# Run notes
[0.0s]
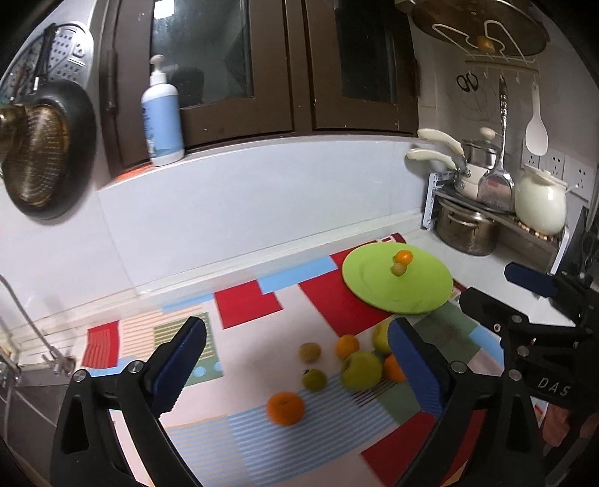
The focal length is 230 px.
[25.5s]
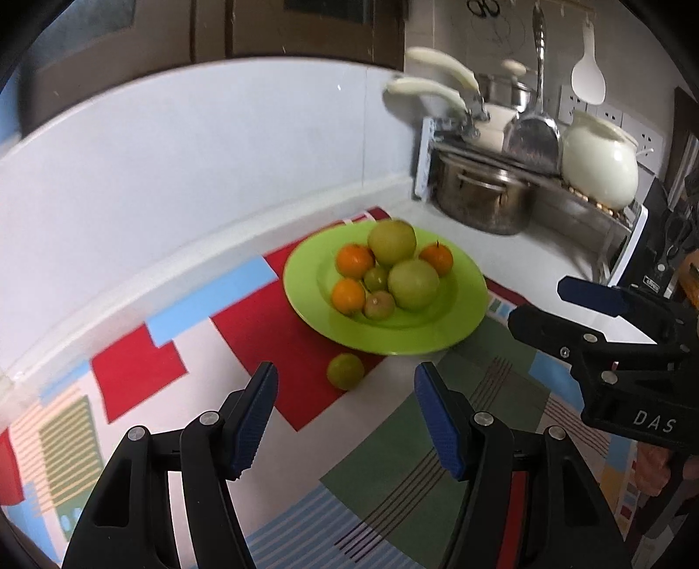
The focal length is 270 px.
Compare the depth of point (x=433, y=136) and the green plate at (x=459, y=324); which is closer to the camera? The green plate at (x=459, y=324).
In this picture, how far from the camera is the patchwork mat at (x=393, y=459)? 0.160 m.
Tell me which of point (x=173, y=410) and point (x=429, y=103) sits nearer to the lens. Point (x=173, y=410).
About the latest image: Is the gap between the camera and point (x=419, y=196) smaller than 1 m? Yep.
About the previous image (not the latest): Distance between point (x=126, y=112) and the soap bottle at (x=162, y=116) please 0.101 m.
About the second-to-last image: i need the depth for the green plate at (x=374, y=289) 0.391 m.
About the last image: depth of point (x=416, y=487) 0.143 m.
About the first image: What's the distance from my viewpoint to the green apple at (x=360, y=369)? 0.224 m.
